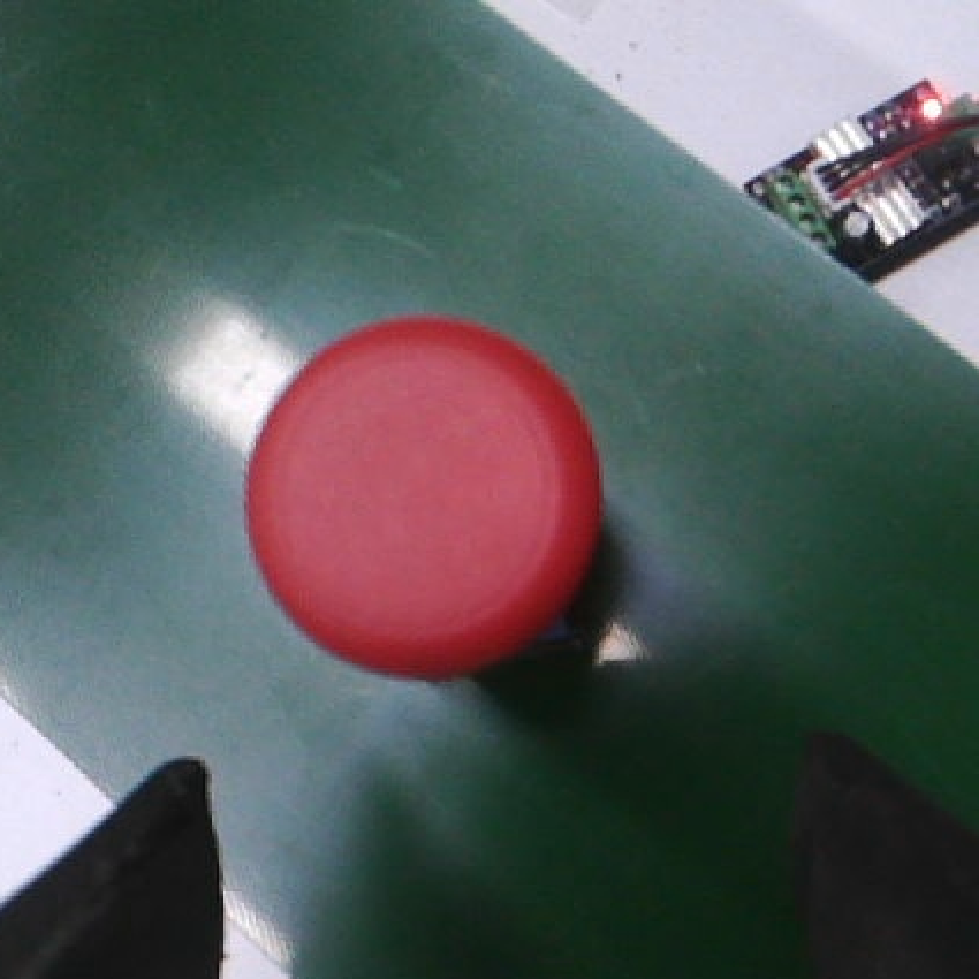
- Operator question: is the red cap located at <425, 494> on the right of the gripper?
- No.
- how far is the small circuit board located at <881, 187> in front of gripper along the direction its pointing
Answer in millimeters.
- 166 millimeters.
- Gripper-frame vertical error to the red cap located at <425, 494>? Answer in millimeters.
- Up: 33 millimeters.
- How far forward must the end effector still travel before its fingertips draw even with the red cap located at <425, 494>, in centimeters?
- 1.3 centimeters.
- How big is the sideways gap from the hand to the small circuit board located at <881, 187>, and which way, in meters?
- Right: 0.082 meters.
